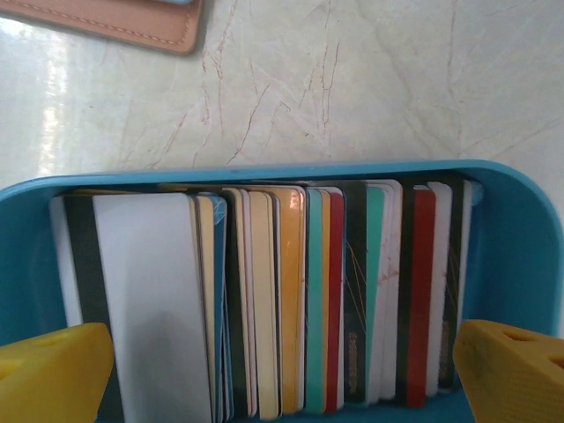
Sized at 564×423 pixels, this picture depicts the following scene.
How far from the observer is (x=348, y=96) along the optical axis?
0.139 m

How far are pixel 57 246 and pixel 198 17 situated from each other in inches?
3.76

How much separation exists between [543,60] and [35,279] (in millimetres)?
222

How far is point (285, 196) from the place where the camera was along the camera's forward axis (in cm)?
11.5

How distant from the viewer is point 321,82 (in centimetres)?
13.6

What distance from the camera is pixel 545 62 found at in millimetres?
147

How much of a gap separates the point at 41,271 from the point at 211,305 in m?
0.066

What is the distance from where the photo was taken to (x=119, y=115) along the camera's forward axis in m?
0.129

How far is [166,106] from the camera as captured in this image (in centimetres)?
13.0

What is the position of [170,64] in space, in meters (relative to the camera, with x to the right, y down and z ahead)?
(-0.040, -0.055, 0.128)

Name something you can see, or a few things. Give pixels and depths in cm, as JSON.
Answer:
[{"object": "blue oval tray", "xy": [520, 256], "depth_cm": 12.6}]

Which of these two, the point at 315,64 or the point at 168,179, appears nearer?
the point at 168,179

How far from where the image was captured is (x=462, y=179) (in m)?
0.123

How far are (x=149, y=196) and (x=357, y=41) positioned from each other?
99mm

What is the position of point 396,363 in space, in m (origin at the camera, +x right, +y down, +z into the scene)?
(0.045, 0.058, 0.131)

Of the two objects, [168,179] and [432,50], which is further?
[432,50]

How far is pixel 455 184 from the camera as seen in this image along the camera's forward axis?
12.3 centimetres

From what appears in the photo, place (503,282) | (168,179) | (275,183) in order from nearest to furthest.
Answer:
(168,179) < (275,183) < (503,282)
